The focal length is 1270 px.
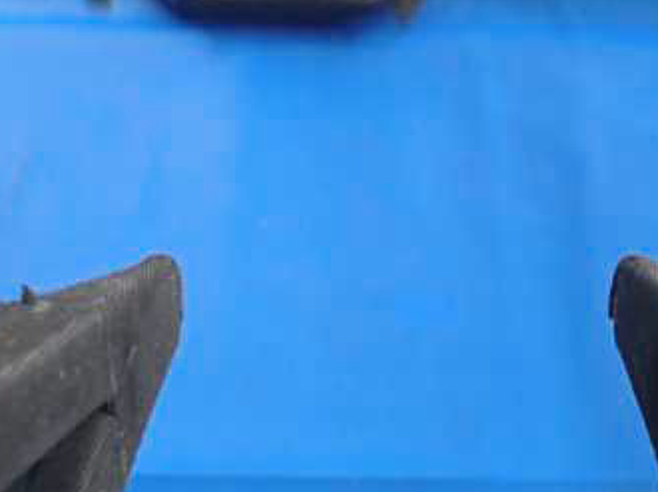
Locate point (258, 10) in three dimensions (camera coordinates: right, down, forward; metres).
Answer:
(-0.034, -0.114, 0.614)

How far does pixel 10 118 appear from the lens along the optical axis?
0.570 metres

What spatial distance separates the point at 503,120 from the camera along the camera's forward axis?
0.584 meters

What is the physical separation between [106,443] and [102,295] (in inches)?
0.65

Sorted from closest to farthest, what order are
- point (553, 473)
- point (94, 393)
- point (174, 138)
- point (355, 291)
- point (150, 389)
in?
1. point (94, 393)
2. point (150, 389)
3. point (553, 473)
4. point (355, 291)
5. point (174, 138)

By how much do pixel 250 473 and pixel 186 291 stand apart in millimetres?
87

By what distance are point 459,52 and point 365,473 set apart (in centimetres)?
24.2

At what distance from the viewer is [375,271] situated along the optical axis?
20.42 inches

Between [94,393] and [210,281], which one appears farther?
[210,281]

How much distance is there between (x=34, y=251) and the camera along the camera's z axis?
518mm

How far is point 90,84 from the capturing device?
58.7cm

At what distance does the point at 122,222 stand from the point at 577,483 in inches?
8.40

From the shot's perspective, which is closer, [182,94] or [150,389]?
[150,389]

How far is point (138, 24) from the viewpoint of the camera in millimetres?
617

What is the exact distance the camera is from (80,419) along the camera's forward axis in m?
0.134

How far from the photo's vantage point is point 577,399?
0.481 meters

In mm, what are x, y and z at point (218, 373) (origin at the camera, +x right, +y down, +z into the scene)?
(-42, 48, 482)

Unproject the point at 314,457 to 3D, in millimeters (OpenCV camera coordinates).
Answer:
(-5, 76, 458)

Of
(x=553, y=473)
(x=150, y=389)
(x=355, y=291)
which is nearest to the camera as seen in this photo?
(x=150, y=389)

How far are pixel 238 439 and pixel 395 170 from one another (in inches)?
6.08

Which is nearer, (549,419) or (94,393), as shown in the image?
(94,393)

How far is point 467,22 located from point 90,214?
0.716ft

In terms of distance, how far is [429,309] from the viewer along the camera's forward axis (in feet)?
1.662
